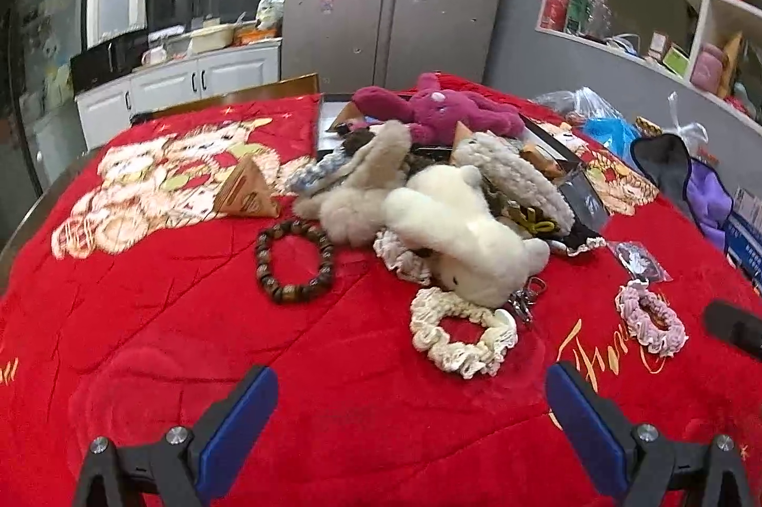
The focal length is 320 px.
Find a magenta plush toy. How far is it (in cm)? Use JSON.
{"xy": [434, 112], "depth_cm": 35.4}
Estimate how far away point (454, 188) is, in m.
0.201
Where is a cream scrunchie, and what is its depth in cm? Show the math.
Pixel: (431, 304)
Opposite edges: (410, 319), (505, 352)
Size in pixels = √((505 - 410)² + (352 - 319)²) = 101 px
True size ≈ 5.4 cm
Depth = focal length · true size / size in pixels = 320 · 5.4 / 101 = 17.1 cm
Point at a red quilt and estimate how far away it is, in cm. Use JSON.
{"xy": [390, 478], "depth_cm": 12.8}
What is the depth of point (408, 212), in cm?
18.1
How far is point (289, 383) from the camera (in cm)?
15.5
